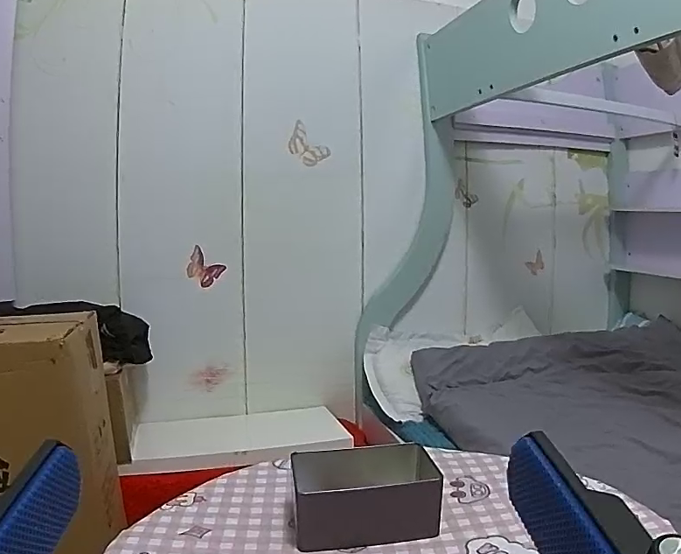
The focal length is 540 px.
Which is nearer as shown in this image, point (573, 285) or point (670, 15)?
point (670, 15)

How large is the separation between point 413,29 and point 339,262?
34.76 inches

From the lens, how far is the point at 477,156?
1.881 metres

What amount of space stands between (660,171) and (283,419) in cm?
169.3

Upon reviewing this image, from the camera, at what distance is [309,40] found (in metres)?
1.687

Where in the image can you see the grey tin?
[366,498]

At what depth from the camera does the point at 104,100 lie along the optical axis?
1.515m

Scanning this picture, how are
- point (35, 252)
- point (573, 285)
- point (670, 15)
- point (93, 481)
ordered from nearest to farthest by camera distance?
point (670, 15) → point (93, 481) → point (35, 252) → point (573, 285)

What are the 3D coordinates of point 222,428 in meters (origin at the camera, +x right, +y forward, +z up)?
(-0.359, 1.595, -0.466)

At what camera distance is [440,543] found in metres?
0.475

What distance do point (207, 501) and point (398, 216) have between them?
1.384 m

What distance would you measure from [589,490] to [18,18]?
6.297 feet

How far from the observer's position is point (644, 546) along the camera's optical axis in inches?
2.78

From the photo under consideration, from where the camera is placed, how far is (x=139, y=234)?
5.204 feet

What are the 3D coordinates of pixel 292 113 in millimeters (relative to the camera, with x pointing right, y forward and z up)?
(-150, 1690, 528)

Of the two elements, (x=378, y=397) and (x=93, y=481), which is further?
(x=378, y=397)

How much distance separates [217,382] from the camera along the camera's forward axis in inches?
66.65

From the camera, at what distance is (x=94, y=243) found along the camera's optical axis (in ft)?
5.070
